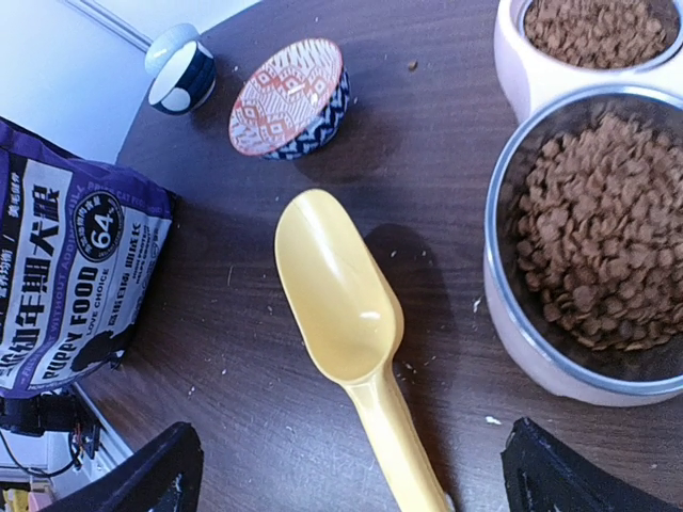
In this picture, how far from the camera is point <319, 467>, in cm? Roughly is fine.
22 centimeters
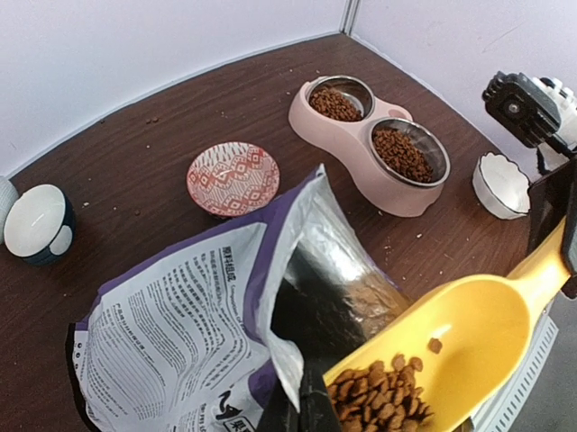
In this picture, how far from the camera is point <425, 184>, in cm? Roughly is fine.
40 centimeters
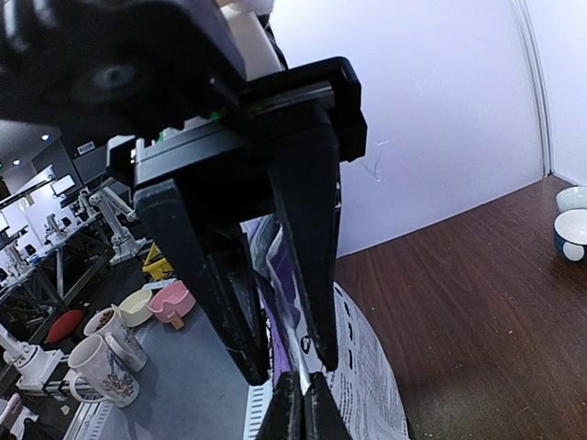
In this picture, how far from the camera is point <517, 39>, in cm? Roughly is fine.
56 centimeters
